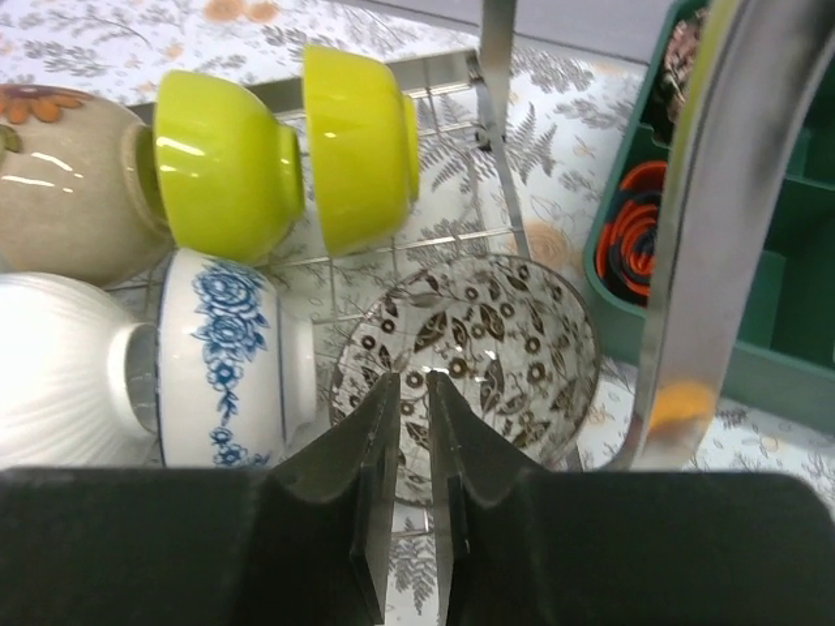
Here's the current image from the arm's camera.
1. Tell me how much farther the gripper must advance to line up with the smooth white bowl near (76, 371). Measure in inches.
about 1.3 in
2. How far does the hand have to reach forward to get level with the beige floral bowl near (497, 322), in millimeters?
about 70 mm
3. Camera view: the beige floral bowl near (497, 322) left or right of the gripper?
right
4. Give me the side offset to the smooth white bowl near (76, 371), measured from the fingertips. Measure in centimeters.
left: 13.6 cm
